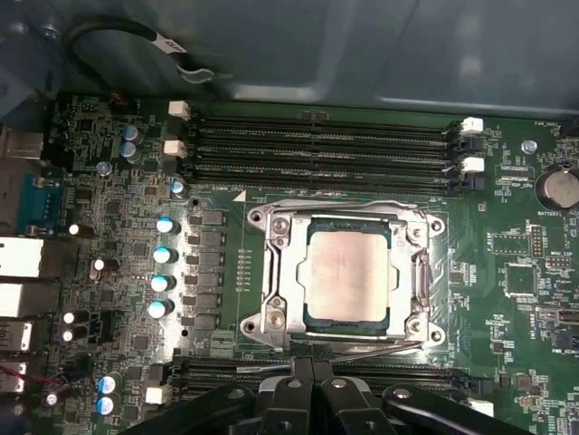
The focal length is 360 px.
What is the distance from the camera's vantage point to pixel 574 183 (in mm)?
190

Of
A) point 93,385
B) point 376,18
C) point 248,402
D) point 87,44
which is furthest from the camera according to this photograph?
point 93,385

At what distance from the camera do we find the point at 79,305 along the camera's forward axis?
18.1 centimetres

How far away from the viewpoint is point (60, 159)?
181mm

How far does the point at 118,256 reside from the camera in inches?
7.29

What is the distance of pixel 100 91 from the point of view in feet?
0.64

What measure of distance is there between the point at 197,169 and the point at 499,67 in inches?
5.93

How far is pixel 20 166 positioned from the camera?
0.17 metres

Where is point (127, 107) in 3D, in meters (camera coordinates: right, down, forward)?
(-0.089, -0.063, 0.195)

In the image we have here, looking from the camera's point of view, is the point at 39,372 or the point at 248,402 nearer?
the point at 248,402

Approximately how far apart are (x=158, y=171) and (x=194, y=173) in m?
0.02

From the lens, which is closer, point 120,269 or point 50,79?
point 50,79

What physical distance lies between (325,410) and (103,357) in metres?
0.12

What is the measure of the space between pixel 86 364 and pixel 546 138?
0.27 metres

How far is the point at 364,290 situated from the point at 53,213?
165mm

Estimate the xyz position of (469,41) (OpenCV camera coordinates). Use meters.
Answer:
(0.072, -0.072, 0.141)

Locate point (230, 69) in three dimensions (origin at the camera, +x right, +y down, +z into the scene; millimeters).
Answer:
(-29, -75, 174)

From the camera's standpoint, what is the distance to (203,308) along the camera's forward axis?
180mm

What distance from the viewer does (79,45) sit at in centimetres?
15.1

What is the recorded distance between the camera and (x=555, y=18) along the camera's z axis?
4.98 inches

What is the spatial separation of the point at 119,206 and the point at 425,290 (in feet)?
0.54

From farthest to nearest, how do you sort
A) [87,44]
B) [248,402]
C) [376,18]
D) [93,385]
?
[93,385]
[87,44]
[376,18]
[248,402]

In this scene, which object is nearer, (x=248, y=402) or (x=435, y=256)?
(x=248, y=402)
